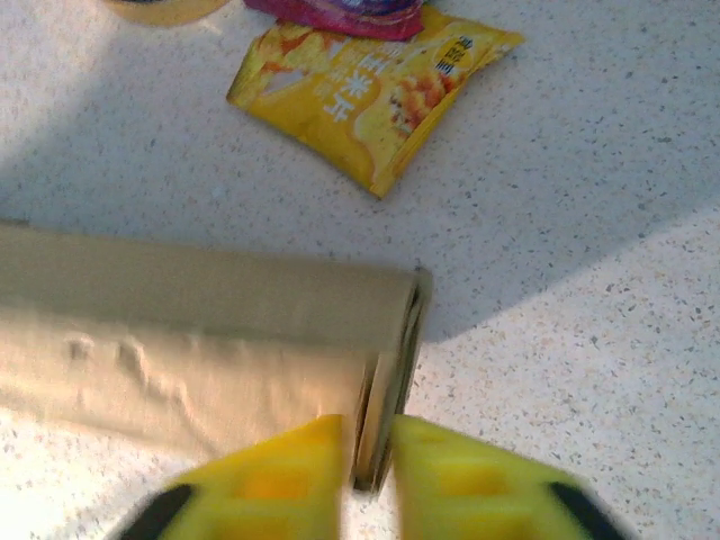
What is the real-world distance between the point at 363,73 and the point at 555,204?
14.0 centimetres

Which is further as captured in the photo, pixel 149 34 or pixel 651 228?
pixel 149 34

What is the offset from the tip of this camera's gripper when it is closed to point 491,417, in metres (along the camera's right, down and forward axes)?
(0.073, 0.048, 0.158)

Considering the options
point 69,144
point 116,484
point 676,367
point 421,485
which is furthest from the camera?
point 69,144

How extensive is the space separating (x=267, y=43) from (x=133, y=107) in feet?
0.368

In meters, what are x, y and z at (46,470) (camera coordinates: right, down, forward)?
(-0.205, 0.128, 0.284)

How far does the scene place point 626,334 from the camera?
0.248 m

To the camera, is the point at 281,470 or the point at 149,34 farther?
the point at 149,34

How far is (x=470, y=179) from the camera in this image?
10.82 inches

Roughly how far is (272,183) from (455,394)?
177 mm

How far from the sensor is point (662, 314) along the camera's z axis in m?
0.247

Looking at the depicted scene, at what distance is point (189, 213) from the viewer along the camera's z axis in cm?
29.9

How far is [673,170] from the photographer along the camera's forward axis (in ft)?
0.847

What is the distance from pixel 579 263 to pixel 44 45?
42.1cm

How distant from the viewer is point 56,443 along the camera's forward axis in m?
0.286

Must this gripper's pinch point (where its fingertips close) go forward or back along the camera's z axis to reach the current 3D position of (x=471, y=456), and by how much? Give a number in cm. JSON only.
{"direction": "back", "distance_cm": 2.2}

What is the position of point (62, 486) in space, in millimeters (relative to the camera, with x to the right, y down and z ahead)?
(-193, 137, 281)

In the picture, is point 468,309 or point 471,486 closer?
point 471,486

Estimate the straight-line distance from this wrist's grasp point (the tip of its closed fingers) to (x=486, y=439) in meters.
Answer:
0.181

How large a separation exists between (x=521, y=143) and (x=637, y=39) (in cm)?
9.8

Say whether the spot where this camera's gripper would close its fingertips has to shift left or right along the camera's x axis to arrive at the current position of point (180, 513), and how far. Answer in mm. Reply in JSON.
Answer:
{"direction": "left", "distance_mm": 25}

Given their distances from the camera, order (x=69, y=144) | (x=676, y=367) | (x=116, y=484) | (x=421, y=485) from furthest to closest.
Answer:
(x=69, y=144) → (x=116, y=484) → (x=676, y=367) → (x=421, y=485)

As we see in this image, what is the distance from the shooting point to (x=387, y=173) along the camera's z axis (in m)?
0.258

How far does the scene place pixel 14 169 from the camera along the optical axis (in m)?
0.325

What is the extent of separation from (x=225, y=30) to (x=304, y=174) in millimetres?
130

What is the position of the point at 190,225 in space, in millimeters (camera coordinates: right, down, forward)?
(-116, -33, 297)

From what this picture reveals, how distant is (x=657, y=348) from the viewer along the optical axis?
244mm
